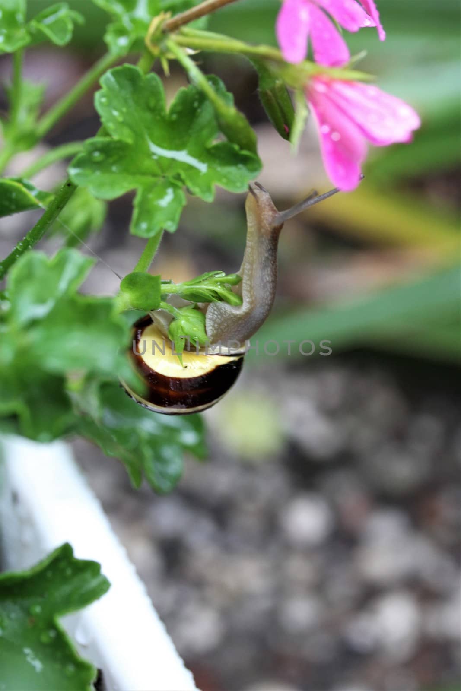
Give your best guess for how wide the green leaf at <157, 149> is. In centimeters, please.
3.0 centimeters

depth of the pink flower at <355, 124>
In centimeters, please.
18.2 centimeters

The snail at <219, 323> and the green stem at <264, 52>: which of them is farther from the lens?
The snail

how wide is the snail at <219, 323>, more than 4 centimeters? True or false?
False

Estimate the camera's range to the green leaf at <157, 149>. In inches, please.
8.0 inches

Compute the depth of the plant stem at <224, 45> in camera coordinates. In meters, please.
0.181 meters

